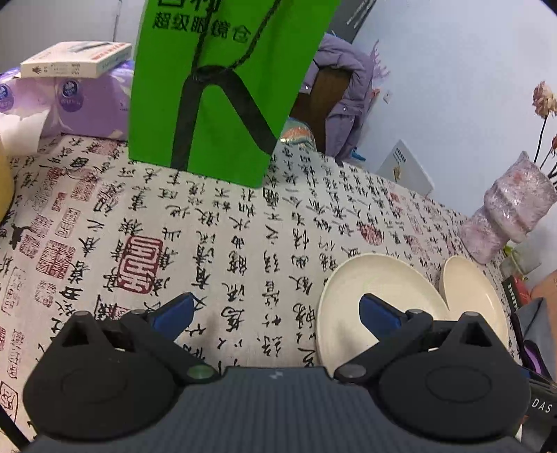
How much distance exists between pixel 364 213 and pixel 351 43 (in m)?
2.70

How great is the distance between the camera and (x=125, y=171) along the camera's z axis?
26.1cm

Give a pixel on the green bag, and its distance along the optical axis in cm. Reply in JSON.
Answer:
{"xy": [222, 87], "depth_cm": 22.4}

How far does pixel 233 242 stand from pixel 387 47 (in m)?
2.11

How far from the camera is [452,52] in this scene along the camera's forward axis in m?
0.90

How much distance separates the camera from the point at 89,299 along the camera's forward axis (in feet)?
0.55

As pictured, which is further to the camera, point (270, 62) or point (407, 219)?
point (407, 219)

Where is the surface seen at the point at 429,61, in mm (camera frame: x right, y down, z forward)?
(893, -1000, 1086)

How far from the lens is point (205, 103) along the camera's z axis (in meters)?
0.23

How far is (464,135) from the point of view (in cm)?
87.6

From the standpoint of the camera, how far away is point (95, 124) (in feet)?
0.84

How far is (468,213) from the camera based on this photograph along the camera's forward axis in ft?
2.72

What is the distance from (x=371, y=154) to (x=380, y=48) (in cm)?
100.8

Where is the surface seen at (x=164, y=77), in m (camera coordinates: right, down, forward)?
(-0.113, -0.154, 0.209)

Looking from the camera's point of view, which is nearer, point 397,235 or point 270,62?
point 270,62

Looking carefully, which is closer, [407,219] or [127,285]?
[127,285]

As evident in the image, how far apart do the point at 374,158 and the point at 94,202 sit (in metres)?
1.60

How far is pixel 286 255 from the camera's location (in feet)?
0.89
